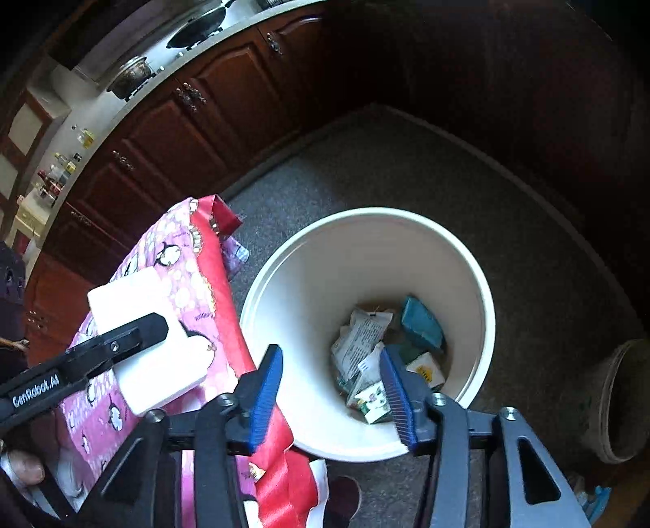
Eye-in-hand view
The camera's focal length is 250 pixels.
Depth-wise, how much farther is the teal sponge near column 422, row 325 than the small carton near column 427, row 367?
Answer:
Looks like 3.6 inches.
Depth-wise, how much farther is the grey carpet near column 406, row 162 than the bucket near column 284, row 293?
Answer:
Looks like 23.2 inches.
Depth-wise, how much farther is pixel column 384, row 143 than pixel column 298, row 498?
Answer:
Looks like 35.2 inches.
